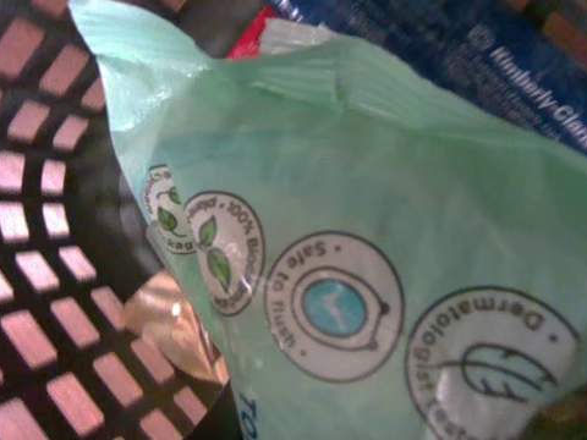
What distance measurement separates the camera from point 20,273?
203 millimetres

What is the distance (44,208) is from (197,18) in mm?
135

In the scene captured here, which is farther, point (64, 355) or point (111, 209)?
point (111, 209)

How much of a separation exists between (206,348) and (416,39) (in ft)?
0.592

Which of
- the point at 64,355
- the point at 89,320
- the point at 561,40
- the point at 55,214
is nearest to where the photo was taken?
the point at 561,40

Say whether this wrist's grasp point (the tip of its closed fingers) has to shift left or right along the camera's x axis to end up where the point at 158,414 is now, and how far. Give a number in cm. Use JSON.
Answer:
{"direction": "left", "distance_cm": 7.3}

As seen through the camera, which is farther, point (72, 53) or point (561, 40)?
point (72, 53)

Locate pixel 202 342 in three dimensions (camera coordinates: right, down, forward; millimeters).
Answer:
(-48, 66, 218)

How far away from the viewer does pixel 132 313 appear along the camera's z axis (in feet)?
0.730

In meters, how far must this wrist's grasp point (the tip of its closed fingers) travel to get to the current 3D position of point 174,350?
0.152

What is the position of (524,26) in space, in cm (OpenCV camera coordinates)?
(7.6, -6.4, 12.3)

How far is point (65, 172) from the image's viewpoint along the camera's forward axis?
0.243 metres

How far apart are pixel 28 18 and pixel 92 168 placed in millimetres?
92

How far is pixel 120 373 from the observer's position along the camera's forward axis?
201mm

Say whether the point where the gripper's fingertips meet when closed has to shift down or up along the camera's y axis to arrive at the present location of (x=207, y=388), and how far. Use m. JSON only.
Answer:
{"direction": "down", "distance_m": 0.060}

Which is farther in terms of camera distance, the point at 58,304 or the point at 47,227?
the point at 47,227

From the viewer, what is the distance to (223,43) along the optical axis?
229 millimetres

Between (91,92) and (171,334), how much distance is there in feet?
0.453

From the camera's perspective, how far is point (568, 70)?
0.121 m

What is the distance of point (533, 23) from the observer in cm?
13.4

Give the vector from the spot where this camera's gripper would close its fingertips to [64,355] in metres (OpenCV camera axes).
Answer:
(-0.112, 0.027, 0.094)

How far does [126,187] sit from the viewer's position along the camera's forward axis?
25.3 centimetres

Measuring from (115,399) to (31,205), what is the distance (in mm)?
114

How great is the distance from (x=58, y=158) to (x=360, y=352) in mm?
234

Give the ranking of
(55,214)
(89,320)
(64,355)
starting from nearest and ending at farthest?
(64,355), (89,320), (55,214)

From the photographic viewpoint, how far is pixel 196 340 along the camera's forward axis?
220 millimetres

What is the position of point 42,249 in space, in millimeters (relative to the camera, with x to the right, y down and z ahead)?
(-133, 16, 221)
